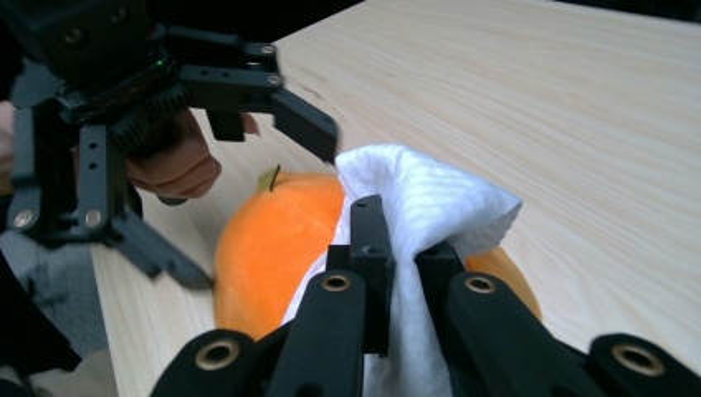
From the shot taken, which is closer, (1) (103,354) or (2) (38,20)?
(2) (38,20)

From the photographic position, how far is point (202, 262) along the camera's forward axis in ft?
0.885

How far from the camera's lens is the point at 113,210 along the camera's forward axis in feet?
0.457

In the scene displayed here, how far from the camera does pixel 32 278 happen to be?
1260 mm

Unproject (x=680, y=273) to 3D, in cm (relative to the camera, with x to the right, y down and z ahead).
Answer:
(18.5, 4.2, 20.0)

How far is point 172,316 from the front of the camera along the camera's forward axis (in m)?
0.241

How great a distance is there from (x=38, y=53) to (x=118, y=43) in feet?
0.098

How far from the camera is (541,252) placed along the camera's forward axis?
225mm

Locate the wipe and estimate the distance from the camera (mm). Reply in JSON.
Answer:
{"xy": [430, 215], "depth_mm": 83}

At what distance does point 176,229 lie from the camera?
30.0cm

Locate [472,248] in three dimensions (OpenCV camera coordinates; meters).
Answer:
(0.033, 0.014, 0.096)

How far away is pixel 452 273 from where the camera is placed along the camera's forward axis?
7.5 centimetres

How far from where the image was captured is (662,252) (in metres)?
0.211

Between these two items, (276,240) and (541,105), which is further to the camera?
(541,105)

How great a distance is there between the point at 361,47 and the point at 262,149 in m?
0.220

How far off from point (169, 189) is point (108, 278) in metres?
0.123

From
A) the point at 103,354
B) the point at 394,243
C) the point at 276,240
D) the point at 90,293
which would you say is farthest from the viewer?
the point at 90,293

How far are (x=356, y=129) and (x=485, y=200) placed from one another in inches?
10.67
